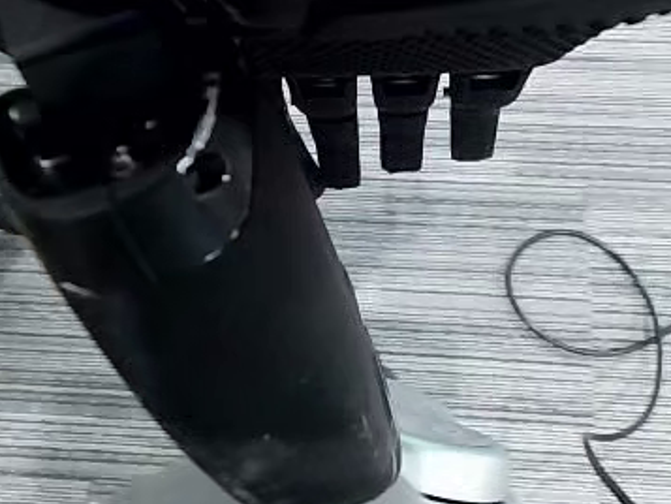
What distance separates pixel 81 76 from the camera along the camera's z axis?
6.2 centimetres

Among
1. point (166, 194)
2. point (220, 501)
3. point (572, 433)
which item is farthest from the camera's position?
point (572, 433)

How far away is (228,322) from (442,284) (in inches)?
17.91

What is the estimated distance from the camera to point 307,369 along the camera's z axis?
9.3 centimetres

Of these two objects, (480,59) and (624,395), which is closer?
(480,59)

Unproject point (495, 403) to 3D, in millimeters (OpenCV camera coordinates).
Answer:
(137, 130, 497)

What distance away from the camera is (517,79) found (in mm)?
98

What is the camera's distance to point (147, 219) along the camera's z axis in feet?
0.210

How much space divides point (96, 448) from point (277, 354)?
496mm

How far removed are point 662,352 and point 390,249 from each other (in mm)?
250

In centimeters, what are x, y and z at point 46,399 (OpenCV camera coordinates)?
(-26.2, 13.3, 52.4)

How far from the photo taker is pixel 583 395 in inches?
19.45

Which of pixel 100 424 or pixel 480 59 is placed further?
pixel 100 424

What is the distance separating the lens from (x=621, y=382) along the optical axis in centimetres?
49.4

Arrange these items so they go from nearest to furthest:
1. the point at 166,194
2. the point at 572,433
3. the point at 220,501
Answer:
the point at 166,194 → the point at 220,501 → the point at 572,433

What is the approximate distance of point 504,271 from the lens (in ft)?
1.698

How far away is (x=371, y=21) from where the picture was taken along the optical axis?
0.188 ft

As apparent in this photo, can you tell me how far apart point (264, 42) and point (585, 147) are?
53.6 cm

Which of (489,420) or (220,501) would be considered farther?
(489,420)

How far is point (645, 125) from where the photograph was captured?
0.532m

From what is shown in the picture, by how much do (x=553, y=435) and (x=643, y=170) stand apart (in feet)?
0.835

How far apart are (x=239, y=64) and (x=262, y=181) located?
0.015 metres

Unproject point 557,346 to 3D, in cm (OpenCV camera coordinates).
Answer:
(19.3, 8.3, 50.2)
